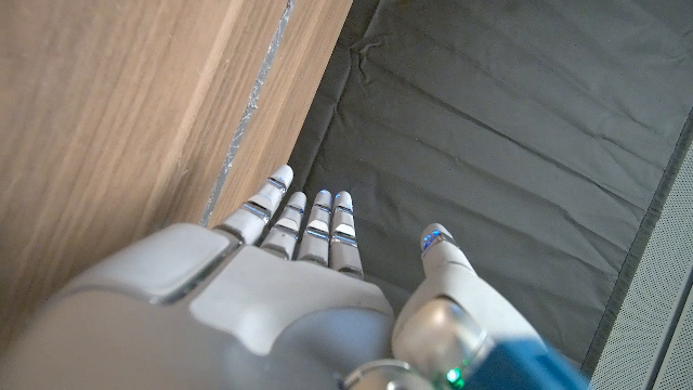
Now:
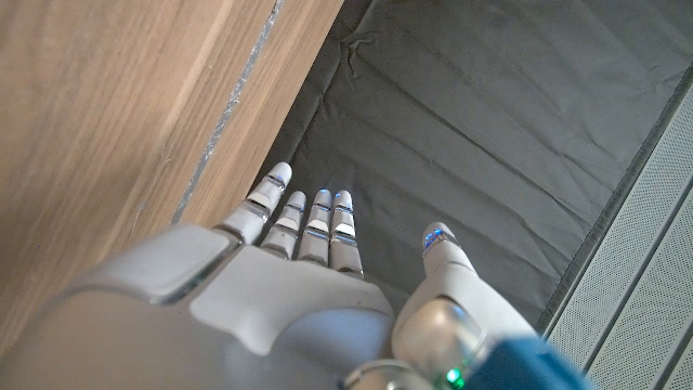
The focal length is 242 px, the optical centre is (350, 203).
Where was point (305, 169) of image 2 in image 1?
[325, 180]
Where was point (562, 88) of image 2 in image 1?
[589, 66]
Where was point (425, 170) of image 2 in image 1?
[451, 169]
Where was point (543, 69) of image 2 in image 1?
[565, 50]
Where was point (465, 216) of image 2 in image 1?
[500, 213]
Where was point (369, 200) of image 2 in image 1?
[394, 207]
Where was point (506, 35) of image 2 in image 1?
[521, 20]
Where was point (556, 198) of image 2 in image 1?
[599, 184]
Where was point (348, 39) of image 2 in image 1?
[357, 45]
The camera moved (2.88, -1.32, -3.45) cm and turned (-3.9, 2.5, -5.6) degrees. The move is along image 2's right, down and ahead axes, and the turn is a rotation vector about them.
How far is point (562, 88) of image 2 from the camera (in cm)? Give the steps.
Match in image 1: (589, 66)
Lens distortion: small, but non-square pixels can throw off triangulation
Estimated depth ~ 58.7 cm
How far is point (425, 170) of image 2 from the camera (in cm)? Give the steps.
Match in image 1: (451, 169)
Lens distortion: small
Corrected for the turn = (451, 169) rotated by (3.9, -2.5, 5.6) degrees = (443, 162)
Disparity in x = 443 - 425 = 18 px
Pixels from centre = 443 - 350 = 93 px
Depth = (focal length * move right - pixels from centre * move ahead) / disparity = (242 * 2.88 - 93 * (-3.45)) / 18 = (696.96 - (-320.85)) / 18 = 1017.81 / 18 = 56.5 cm
